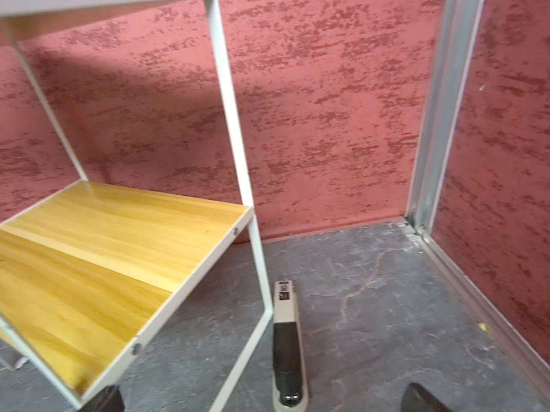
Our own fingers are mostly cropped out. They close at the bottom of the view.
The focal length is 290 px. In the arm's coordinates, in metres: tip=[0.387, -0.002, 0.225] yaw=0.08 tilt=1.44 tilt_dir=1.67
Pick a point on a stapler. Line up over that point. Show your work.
Stapler: pixel (288, 355)
Where the gripper would land: below the picture
Error right in the picture ~ 0.003 m
Error up in the picture ~ 0.120 m
Picture right, in the arm's axes = (cos(yaw), sin(yaw)) = (cos(0.08), sin(0.08)) = (0.997, 0.080)
Picture up, in the arm's axes = (-sin(yaw), cos(yaw)) = (-0.080, 0.997)
Move = error right * picture right + error up * picture up = 0.003 * (0.997, 0.080) + 0.120 * (-0.080, 0.997) = (-0.007, 0.120) m
Target = tip + move = (0.387, -0.002) + (-0.007, 0.120) = (0.380, 0.118) m
Length of the move = sqrt((-0.007)**2 + 0.120**2) = 0.120 m
Lined up already (within 0.02 m)? 0.120 >= 0.02, so no
